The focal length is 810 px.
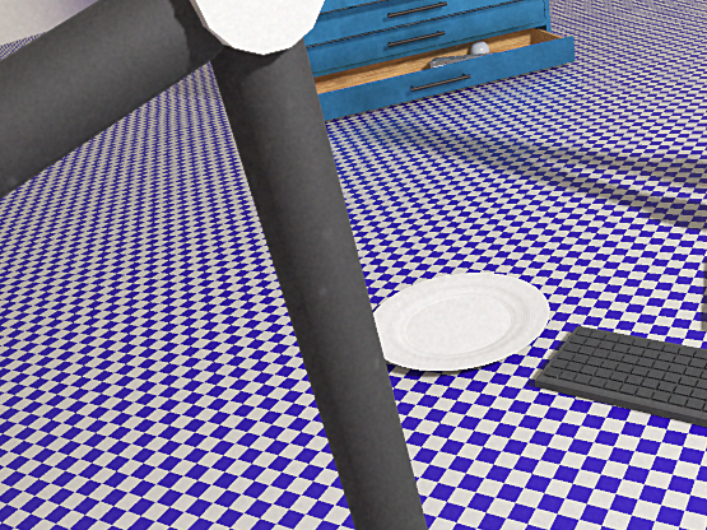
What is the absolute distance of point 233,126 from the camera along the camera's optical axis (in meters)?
0.427

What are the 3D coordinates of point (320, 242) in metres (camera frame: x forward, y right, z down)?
(0.446, -0.018, -0.012)

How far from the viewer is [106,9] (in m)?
0.374

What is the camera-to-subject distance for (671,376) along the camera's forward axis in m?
0.924

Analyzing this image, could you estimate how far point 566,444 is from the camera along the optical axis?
88.6 centimetres

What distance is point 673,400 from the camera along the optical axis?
2.907 ft

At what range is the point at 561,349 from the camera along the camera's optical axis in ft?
3.354

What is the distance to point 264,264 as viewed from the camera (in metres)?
1.464

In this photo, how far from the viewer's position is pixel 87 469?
1028mm

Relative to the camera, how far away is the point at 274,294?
1.349 m
